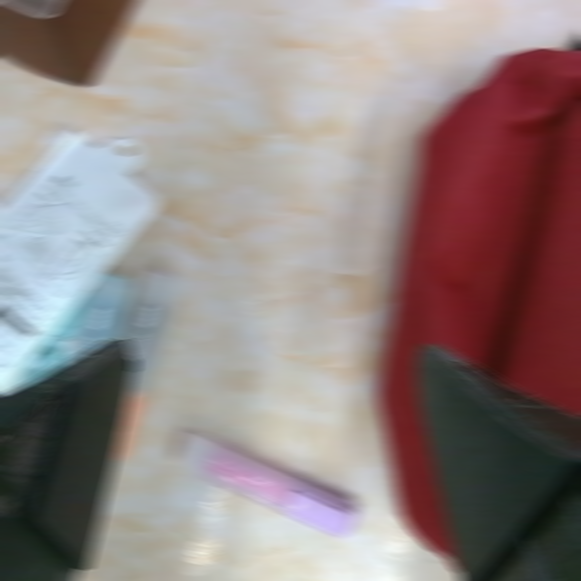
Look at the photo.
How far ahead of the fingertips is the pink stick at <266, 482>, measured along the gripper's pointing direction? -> Close to 1.5 inches.
